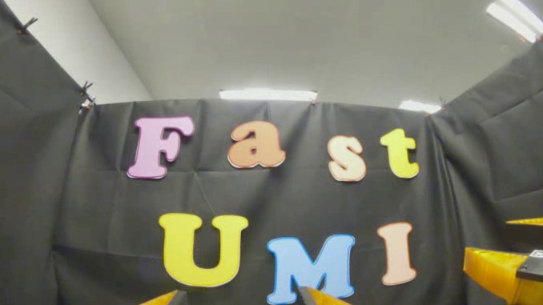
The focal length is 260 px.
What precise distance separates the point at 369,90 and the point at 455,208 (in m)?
2.811

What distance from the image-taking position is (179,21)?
2.321 metres

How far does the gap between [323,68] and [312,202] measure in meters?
2.469

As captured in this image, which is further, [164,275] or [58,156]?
[58,156]

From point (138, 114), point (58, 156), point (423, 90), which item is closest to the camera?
point (58, 156)

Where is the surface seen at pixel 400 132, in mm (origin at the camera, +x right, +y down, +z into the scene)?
(667, -129, 1198)

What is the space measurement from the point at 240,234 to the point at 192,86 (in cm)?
282.8

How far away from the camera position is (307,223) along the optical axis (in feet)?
3.238

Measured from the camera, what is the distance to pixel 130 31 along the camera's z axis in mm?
2341

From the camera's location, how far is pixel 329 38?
8.404 feet

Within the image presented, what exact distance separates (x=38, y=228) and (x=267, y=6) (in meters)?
2.738

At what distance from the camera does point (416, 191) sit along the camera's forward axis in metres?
1.008

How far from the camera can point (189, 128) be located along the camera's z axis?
118.5 cm

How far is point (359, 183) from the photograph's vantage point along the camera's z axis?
1.079 metres

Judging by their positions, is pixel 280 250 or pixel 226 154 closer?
pixel 280 250

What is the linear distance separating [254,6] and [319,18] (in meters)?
0.677

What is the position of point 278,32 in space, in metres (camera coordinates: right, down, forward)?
(0.106, -1.502, 2.533)

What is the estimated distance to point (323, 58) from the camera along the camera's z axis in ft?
9.331

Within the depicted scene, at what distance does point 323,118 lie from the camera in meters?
1.271

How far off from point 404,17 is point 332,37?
87.3 centimetres

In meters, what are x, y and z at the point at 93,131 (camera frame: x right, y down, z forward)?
(-0.946, -0.152, 1.129)

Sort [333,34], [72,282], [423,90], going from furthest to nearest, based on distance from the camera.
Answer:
[423,90] → [333,34] → [72,282]

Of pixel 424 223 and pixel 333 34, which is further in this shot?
pixel 333 34
